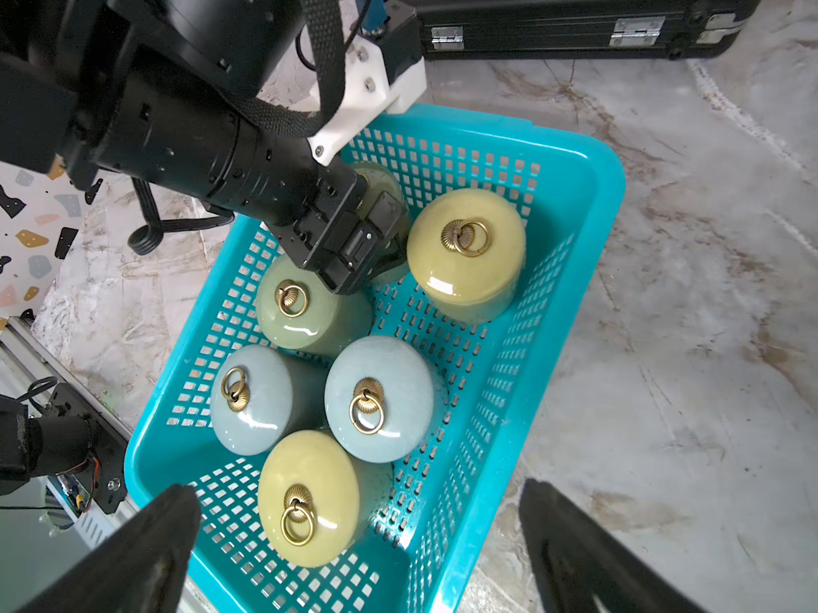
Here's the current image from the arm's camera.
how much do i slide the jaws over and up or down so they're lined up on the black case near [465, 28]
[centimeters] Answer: The in-plane displacement between the gripper axis and the black case near [465, 28] amounts to 10.0 cm to the right and 16.4 cm up.
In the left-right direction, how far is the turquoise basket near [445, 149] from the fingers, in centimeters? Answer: The side offset from the fingertips to the turquoise basket near [445, 149] works out to 6.2 cm to the right.
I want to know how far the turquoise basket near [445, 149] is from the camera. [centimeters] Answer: The distance between the camera and the turquoise basket near [445, 149] comes out to 26.4 cm.
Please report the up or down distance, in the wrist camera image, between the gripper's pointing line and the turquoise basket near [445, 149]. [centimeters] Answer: Aligning the fingers with the turquoise basket near [445, 149], as seen in the wrist camera, takes a vertical move of 6.9 cm up.
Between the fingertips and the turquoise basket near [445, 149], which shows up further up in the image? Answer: The turquoise basket near [445, 149] is further up in the image.
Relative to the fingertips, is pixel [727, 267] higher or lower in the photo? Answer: Pixel [727, 267] is higher in the photo.
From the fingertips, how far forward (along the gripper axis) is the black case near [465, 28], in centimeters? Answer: In the gripper's forward direction, the gap from the tips to the black case near [465, 28] measures 35.5 cm.
